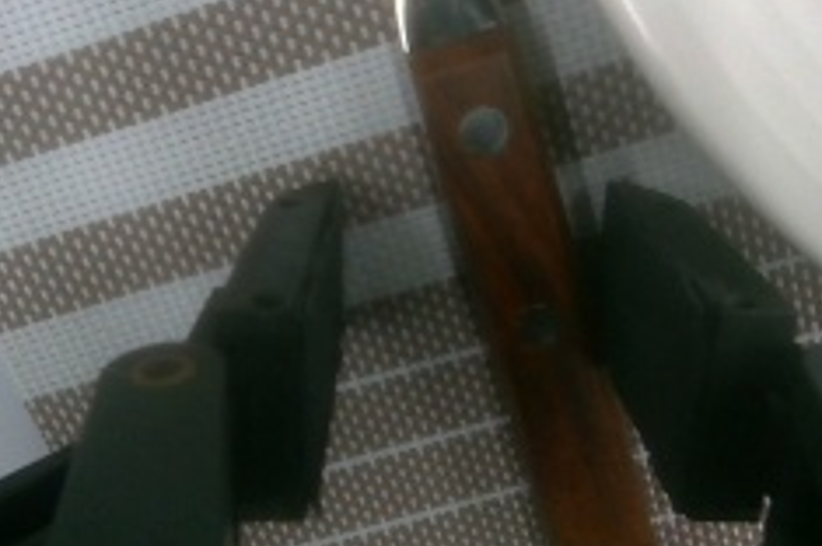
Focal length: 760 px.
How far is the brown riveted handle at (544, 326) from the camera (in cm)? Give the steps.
True span: about 1.1 cm
Endpoints: (489, 344), (580, 316)
Span in pixels = sqrt((580 - 489)^2 + (344 - 316)^2) = 95 px
Distance = focal length * true span / span in pixels = 760 * 1.1 / 95 = 8.8 cm
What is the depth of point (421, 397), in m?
0.114
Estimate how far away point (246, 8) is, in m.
0.097
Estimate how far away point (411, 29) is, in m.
0.094
